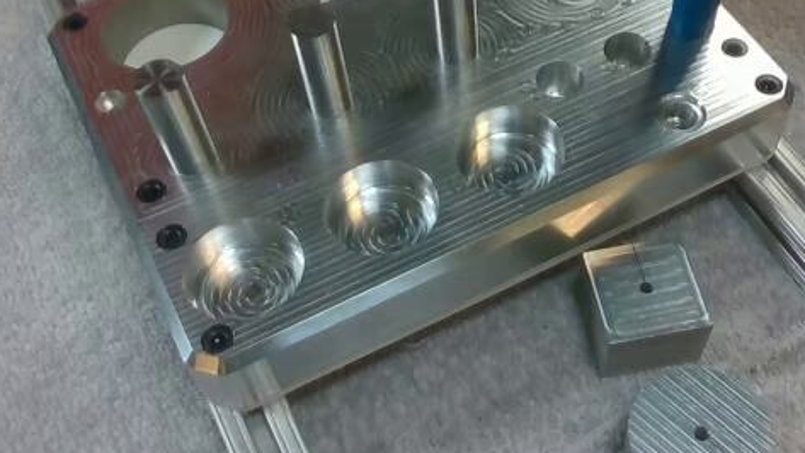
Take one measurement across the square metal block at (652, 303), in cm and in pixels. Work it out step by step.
True span ≈ 4.2 cm
Edge pixels: (589, 317), (700, 293)
Span in the image = √((700 - 589)² + (317 - 293)²) = 114 px
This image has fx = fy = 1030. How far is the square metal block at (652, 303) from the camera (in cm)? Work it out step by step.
Distance from the camera = focal length · true span / span in the image = 1030 · 4.2 / 114 = 37.9 cm
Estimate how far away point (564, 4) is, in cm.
42.3
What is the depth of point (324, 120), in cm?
39.1
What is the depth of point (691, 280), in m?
0.385
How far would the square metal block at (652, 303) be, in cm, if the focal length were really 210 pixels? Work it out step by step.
Distance from the camera = focal length · true span / span in the image = 210 · 4.2 / 114 = 7.7 cm
